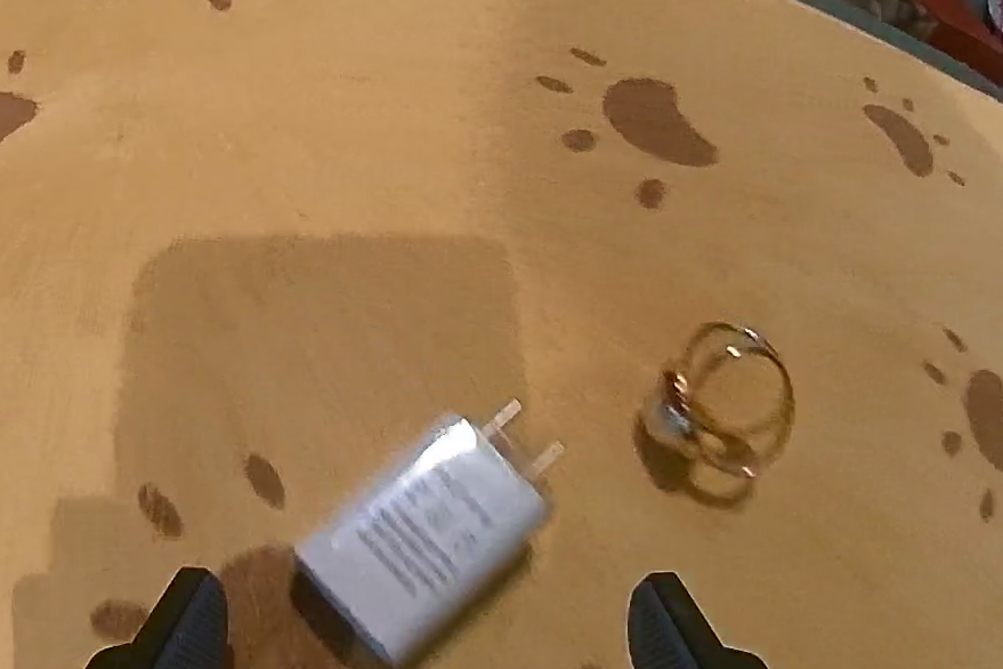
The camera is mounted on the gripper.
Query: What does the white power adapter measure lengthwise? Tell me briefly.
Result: Around 4.4 cm long.
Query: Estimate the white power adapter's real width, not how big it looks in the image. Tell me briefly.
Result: About 2.8 cm across.
